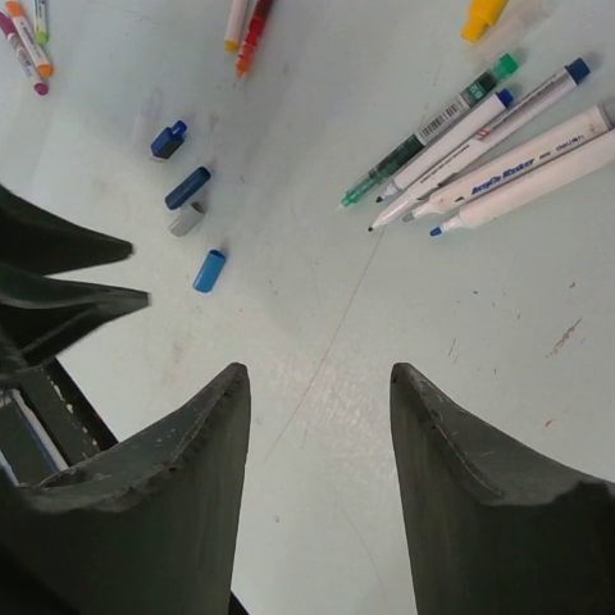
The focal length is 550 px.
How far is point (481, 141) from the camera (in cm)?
27.2
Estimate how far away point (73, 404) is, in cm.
50.4
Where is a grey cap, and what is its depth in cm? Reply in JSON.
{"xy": [190, 214], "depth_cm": 40.0}
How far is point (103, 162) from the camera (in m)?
0.48
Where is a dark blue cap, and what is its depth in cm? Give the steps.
Position in the image: (209, 274)
Endpoints: (200, 291), (220, 251)
Span in pixels = √((220 - 200)² + (291 - 251)²) = 45 px
True span ≈ 3.2 cm
Depth = focal length × true span / span in pixels = 550 × 3.2 / 45 = 39.1 cm
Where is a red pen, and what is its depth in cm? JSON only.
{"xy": [242, 60], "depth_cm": 37.5}
